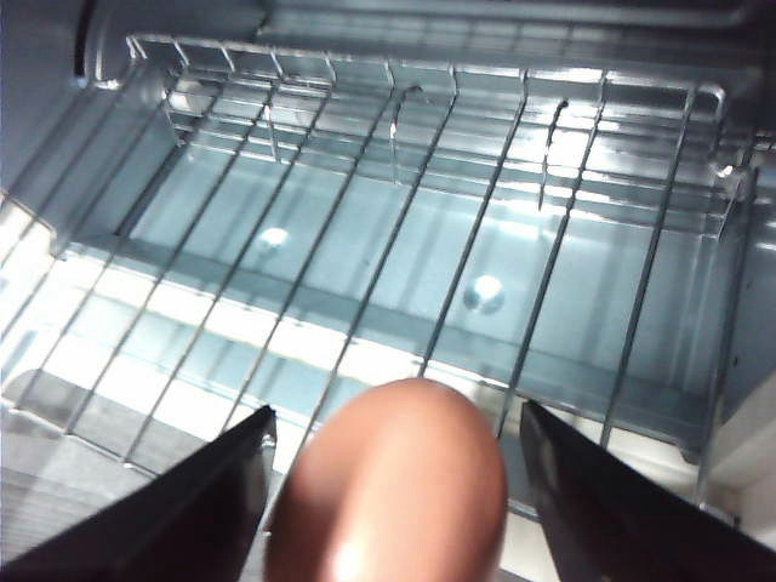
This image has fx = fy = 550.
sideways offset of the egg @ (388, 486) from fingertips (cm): left: 0.3
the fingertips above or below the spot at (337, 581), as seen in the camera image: above
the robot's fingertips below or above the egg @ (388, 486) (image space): above
